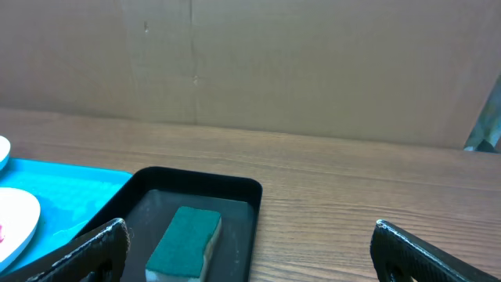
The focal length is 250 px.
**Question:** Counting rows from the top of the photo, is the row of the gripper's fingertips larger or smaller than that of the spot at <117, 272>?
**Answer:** The row number is smaller for the gripper's fingertips.

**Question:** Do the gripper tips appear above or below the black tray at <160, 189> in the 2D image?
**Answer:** The gripper tips appear below the black tray at <160, 189> in the 2D image.

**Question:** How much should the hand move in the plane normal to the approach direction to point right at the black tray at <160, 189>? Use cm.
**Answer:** The in-plane displacement from the gripper axis to the black tray at <160, 189> amounts to 13.7 centimeters left and 16.2 centimeters down.

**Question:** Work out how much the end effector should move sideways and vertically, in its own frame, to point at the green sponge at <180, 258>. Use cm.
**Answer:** The gripper should go 6.9 centimeters left and 14.4 centimeters down.

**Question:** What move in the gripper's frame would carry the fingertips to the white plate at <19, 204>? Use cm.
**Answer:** Using the gripper's own axes, the move from the fingertips to the white plate at <19, 204> is 30.9 centimeters left, 14.9 centimeters down and 19.8 centimeters forward.

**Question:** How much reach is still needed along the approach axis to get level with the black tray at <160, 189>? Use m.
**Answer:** Around 0.254 meters to go.

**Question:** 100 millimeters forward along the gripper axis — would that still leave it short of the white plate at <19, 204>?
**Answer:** Yes.

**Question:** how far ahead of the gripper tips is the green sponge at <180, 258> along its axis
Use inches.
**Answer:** About 4.3 inches, forward only.

